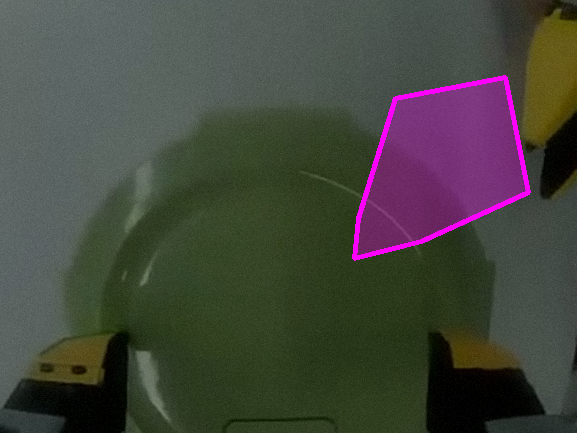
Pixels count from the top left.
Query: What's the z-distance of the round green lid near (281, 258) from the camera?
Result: 5.2 inches
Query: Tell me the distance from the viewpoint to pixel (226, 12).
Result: 7.4 inches
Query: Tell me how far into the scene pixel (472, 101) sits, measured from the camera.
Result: 7.8 inches
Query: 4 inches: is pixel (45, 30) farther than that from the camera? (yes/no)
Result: yes
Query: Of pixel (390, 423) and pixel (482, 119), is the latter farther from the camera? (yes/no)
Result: yes
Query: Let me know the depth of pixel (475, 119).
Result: 7.8 inches
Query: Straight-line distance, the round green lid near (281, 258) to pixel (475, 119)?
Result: 6.2 inches
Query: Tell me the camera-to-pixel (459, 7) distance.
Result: 7.7 inches
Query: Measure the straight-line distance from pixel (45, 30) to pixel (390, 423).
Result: 12.3 inches
